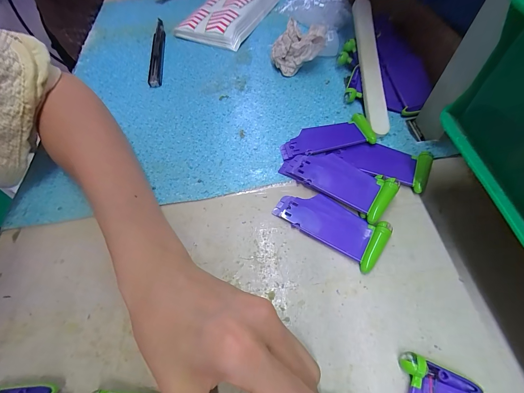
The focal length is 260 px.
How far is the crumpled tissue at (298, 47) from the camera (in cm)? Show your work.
Endpoints: (317, 25), (285, 76)
Actual size ≈ 7.2 cm
Size in the image = √((317 - 285)² + (76 - 25)²) = 60 px
Distance from the camera = focal length × actual size / size in the image = 260 × 7.2 / 60 = 31.2 cm
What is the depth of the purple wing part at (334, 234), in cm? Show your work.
Endpoints: (282, 197), (378, 259)
Actual size ≈ 9.6 cm
Size in the image = √((378 - 282)² + (259 - 197)²) = 114 px
Distance from the camera = focal length × actual size / size in the image = 260 × 9.6 / 114 = 21.9 cm
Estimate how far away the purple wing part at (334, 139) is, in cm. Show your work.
Endpoints: (280, 148), (373, 131)
Actual size ≈ 9.5 cm
Size in the image = √((373 - 280)² + (148 - 131)²) = 95 px
Distance from the camera = focal length × actual size / size in the image = 260 × 9.5 / 95 = 26.0 cm
